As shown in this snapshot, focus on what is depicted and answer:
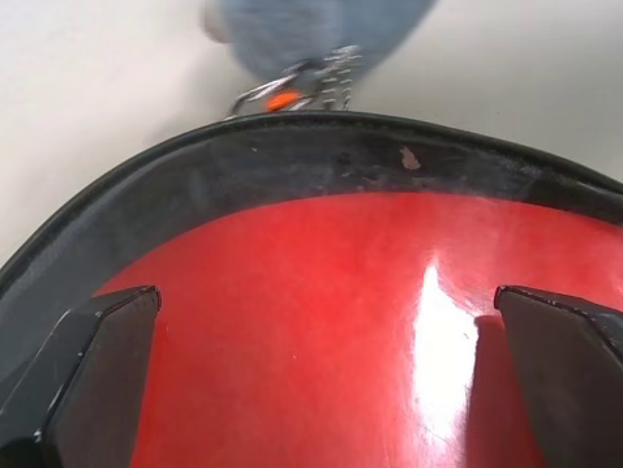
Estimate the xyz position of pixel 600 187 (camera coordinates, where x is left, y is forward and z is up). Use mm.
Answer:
(-70, 127, 11)

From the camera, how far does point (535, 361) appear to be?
0.091 m

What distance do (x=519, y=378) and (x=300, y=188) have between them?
0.218 feet

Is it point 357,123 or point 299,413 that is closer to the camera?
point 299,413

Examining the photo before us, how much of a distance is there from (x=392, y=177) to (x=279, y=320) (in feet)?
0.157

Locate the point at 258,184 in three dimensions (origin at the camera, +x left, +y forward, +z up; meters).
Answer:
(0.014, 0.131, 0.012)

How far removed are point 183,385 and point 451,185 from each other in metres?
0.079

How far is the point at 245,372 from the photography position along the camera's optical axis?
10.2cm

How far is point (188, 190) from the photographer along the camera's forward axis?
131 millimetres

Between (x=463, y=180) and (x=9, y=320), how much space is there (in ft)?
0.363

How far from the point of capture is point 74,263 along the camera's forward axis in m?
0.117

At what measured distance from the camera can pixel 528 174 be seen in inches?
5.10

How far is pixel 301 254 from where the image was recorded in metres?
0.119

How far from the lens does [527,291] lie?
9.9cm

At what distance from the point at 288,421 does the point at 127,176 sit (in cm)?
7.5

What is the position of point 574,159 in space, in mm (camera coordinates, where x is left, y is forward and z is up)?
(-76, 152, 21)

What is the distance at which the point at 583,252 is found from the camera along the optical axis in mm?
116

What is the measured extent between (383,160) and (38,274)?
0.088 metres

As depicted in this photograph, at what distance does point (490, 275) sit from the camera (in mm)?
114
